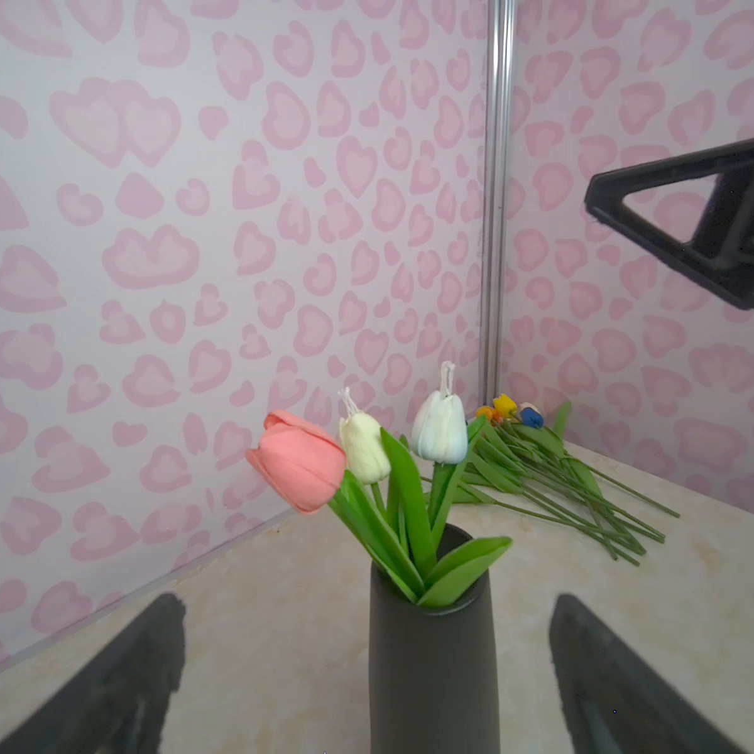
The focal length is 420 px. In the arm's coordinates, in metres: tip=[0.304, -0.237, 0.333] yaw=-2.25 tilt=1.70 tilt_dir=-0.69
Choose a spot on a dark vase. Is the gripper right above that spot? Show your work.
Dark vase: pixel (433, 679)
Spot straight below the gripper: below the image
Gap right in the image ≈ 0.030 m
Gap up in the image ≈ 0.099 m
Image right, in the arm's axes = (cos(yaw), sin(yaw)) = (cos(-2.25), sin(-2.25)) = (-0.628, -0.778)
Image up, in the arm's axes = (-sin(yaw), cos(yaw)) = (0.778, -0.628)
Move = gap right × image right + gap up × image up = 0.030 × (-0.628, -0.778) + 0.099 × (0.778, -0.628) = (0.058, -0.086) m
Target = tip + move = (0.304, -0.237) + (0.058, -0.086) = (0.362, -0.323) m
Length of the move = √(0.058² + (-0.086)²) = 0.104 m
Lined up (within 0.02 m)? 0.104 ≥ 0.02, so no
